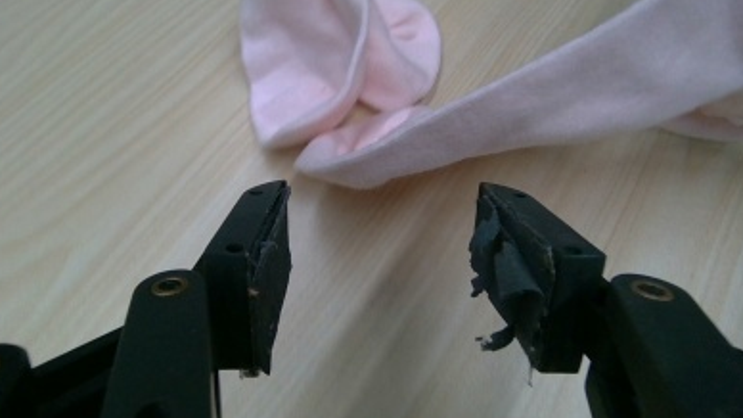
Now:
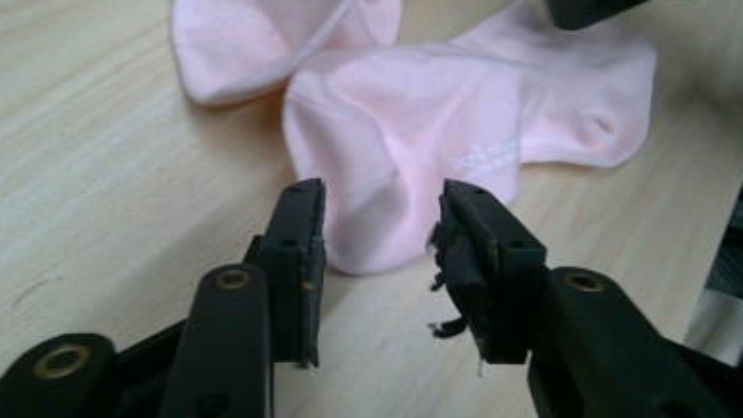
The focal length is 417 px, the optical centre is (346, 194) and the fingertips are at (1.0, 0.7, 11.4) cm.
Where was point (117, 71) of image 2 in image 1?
[218, 151]
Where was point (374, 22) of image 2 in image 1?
[414, 53]
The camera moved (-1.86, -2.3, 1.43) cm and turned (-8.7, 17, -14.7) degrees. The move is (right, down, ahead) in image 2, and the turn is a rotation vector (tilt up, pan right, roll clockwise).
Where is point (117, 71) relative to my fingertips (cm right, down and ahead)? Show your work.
Same point in image 1: (218, 151)
Lens distortion: small
Corrected for the turn = (218, 151) rotated by (8.7, -17, 14.7) degrees = (85, 19)
Parallax in y = 19 − 71 = -52 px
Pixels from centre = 19 − 194 = -175 px
Depth = (focal length × move down − pixels from centre × move ahead) ÷ parallax = (417 × (-2.3) − (-175) × 1.43) ÷ (-52) = (-959.1 − (-250.25)) ÷ (-52) = -708.85 ÷ (-52) = 13.6 cm
Right of the camera = (x − centre x) × depth ÷ focal length = (117 − 346) × 13.6 ÷ 417 = -7.5 cm
Down from the camera = (y − centre y) × depth ÷ focal length = (71 − 194) × 13.6 ÷ 417 = -4.0 cm
From the fingertips = (right, down, depth) − fingertips = (-7.5, -4.0, 13.6) − (1.0, 0.7, 11.4) = (-8.5, -4.7, 2.2) cm
Between the fingers? no
